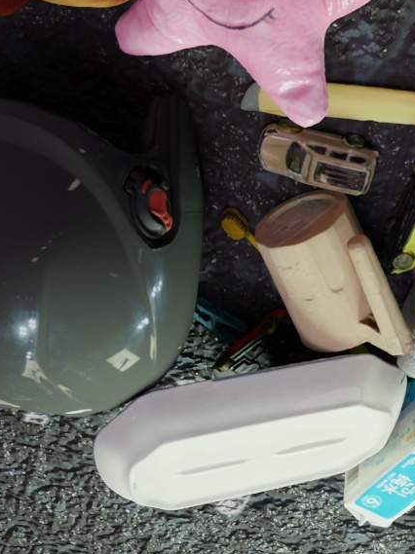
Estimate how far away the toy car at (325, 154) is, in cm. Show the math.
Edges: (259, 144), (374, 172)
Real span ≈ 9.0 cm
Span in pixels = √((374 − 259)² + (172 − 144)²) = 118 px
Focal length ≈ 890 px
Depth = focal length × real span ÷ span in pixels = 890 × 9.0 ÷ 118 = 67.9 cm
